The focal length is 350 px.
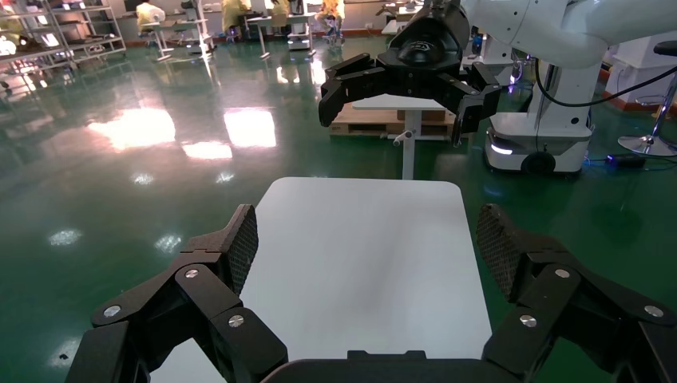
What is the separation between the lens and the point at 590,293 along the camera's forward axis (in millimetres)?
103
